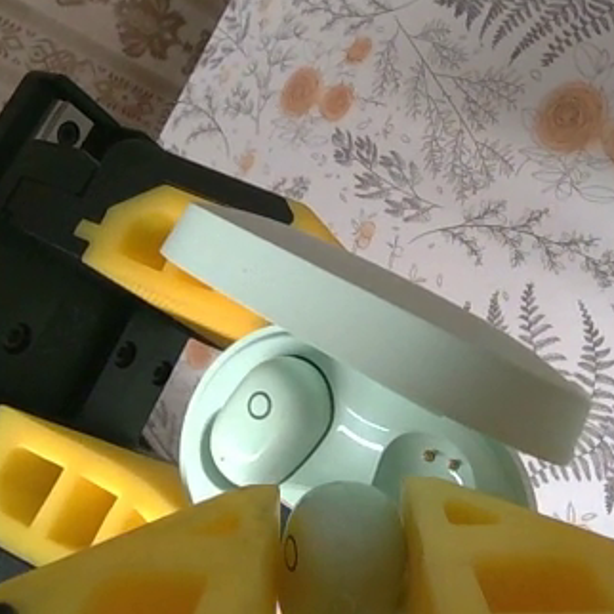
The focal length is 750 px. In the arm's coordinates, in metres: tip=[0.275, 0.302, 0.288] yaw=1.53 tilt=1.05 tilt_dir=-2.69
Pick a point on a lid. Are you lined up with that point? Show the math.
Lid: pixel (365, 319)
Spot straight below the gripper: (341, 515)
Gap right in the image ≈ 0.019 m
Gap up in the image ≈ 0.017 m
Image right, in the arm's axes = (cos(yaw), sin(yaw)) = (cos(1.53), sin(1.53)) = (0.041, 0.999)
Image up, in the arm's axes = (-sin(yaw), cos(yaw)) = (-0.999, 0.041)
Move = gap right × image right + gap up × image up = 0.019 × (0.041, 0.999) + 0.017 × (-0.999, 0.041) = (-0.016, 0.020) m
Goal = tip + move = (0.275, 0.302) + (-0.016, 0.020) = (0.259, 0.322) m
Distance to move = √((-0.016)² + 0.020²) = 0.026 m
Lined up (within 0.02 m)? 0.026 ≥ 0.02, so no
